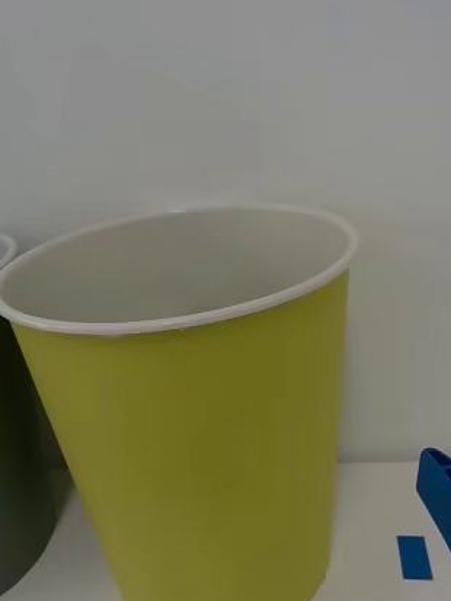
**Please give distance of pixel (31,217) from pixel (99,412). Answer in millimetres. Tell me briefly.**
The estimated distance from pixel (99,412) to pixel (31,217) is 227 millimetres.

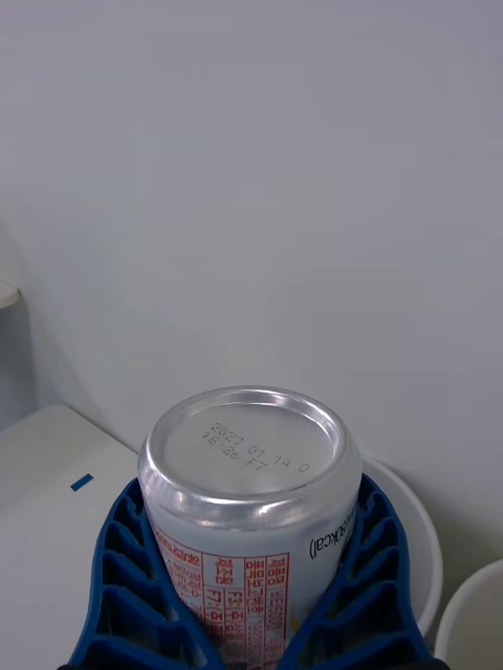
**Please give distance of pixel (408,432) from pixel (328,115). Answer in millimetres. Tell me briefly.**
The estimated distance from pixel (328,115) to pixel (408,432) is 252 millimetres.

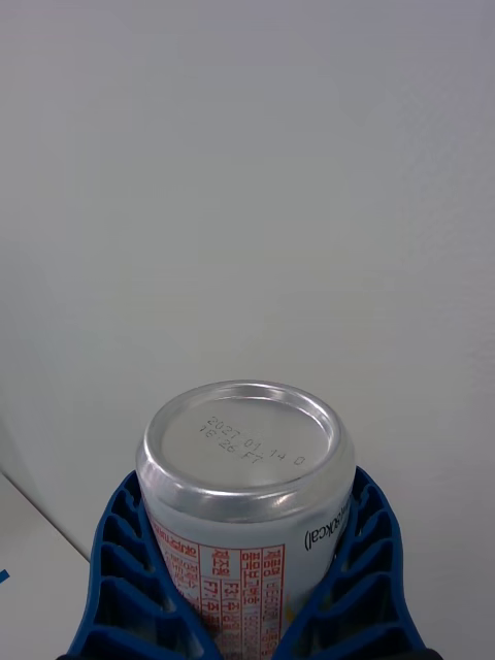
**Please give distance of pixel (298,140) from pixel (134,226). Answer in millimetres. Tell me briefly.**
The estimated distance from pixel (134,226) to pixel (298,140) is 137 millimetres.

